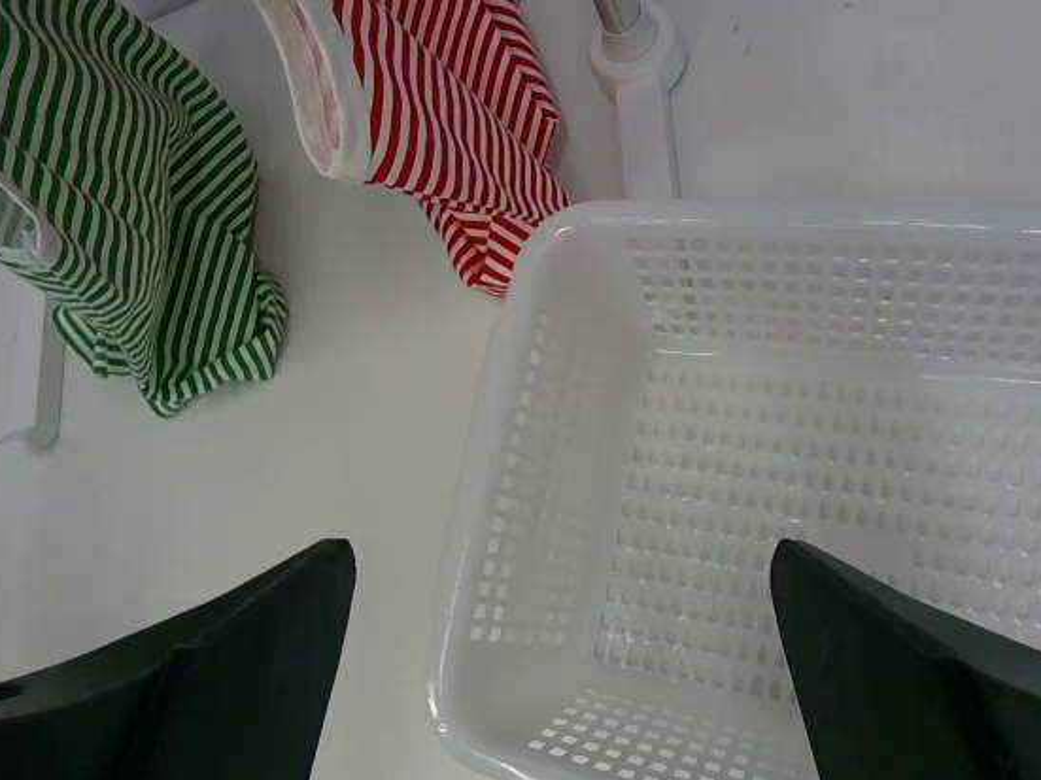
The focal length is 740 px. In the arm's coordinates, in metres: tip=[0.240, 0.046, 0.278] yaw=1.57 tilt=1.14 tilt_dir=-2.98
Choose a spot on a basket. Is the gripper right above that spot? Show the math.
Basket: pixel (911, 391)
Going straight down, the gripper lands at: (735, 610)
Gap right in the image ≈ 0.098 m
Gap up in the image ≈ 0.109 m
Image right, in the arm's axes = (cos(yaw), sin(yaw)) = (cos(1.57), sin(1.57)) = (0.001, 1.000)
Image up, in the arm's axes = (-sin(yaw), cos(yaw)) = (-1.000, 0.001)
Move = gap right × image right + gap up × image up = 0.098 × (0.001, 1.000) + 0.109 × (-1.000, 0.001) = (-0.109, 0.098) m
Target = tip + move = (0.240, 0.046) + (-0.109, 0.098) = (0.131, 0.144) m
Length of the move = √((-0.109)² + 0.098²) = 0.147 m
Lined up (within 0.02 m)? 0.147 ≥ 0.02, so no
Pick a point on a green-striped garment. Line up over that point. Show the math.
Green-striped garment: pixel (104, 165)
Going straight down, the gripper lands at: (735, 610)
Gap right in the image ≈ -0.303 m
Gap up in the image ≈ 0.240 m
Image right, in the arm's axes = (cos(yaw), sin(yaw)) = (cos(1.57), sin(1.57)) = (0.001, 1.000)
Image up, in the arm's axes = (-sin(yaw), cos(yaw)) = (-1.000, 0.001)
Move = gap right × image right + gap up × image up = -0.303 × (0.001, 1.000) + 0.240 × (-1.000, 0.001) = (-0.240, -0.303) m
Target = tip + move = (0.240, 0.046) + (-0.240, -0.303) = (0.000, -0.257) m
Length of the move = √((-0.240)² + (-0.303)²) = 0.387 m
Already lined up (within 0.02 m)? 0.387 ≥ 0.02, so no
